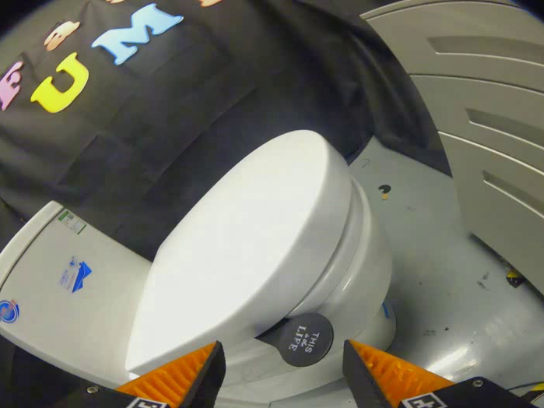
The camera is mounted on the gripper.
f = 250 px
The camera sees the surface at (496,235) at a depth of 31.3 centimeters.
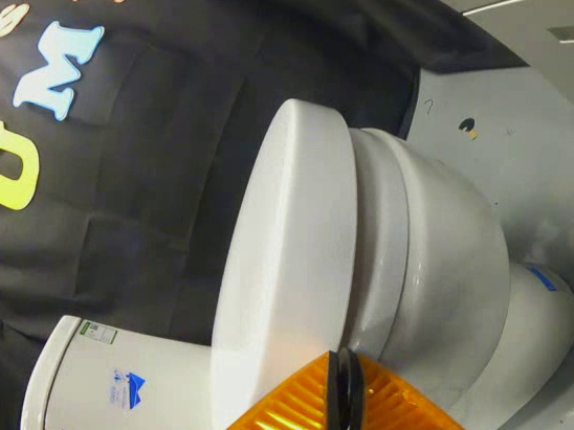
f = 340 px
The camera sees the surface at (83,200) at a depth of 93.9 centimeters.
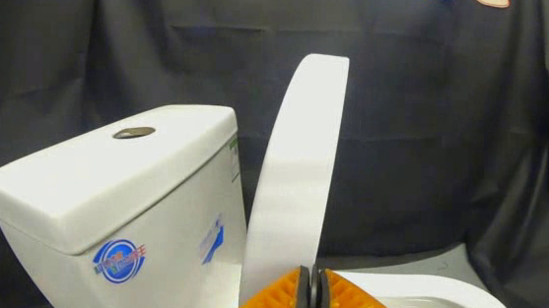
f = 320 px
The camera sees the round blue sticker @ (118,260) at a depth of 20.0 centimeters.
